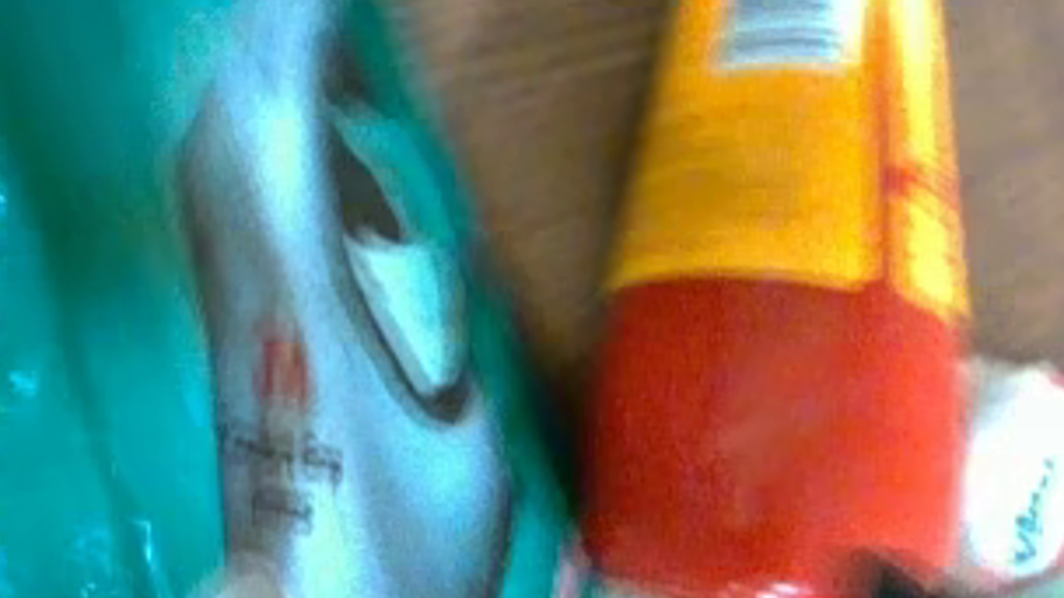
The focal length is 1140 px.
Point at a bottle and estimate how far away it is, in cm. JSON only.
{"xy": [778, 368], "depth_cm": 16.8}
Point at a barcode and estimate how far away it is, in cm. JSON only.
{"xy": [778, 29], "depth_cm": 19.2}
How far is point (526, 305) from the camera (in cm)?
20.9
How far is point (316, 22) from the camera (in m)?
0.183
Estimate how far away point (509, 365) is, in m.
0.196
